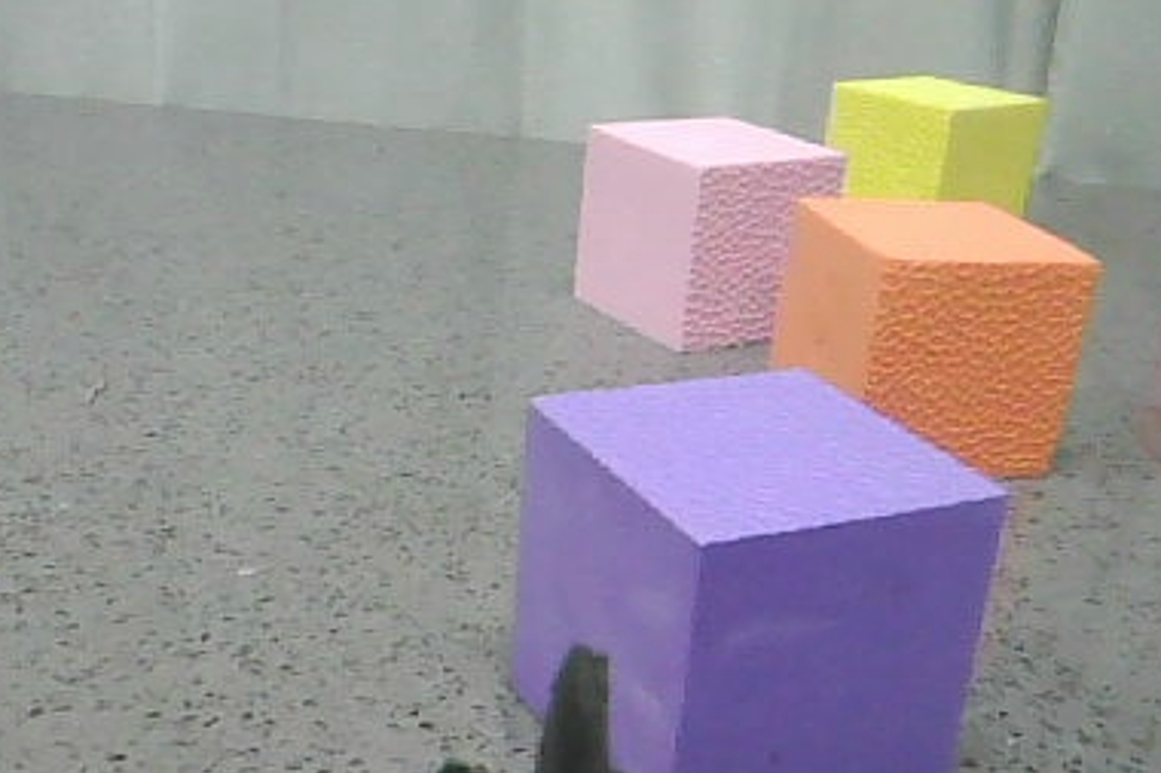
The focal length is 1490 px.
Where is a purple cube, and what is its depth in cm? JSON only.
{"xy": [759, 597], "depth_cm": 22.6}
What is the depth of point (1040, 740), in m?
0.283
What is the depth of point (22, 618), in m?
0.295
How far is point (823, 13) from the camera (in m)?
0.723
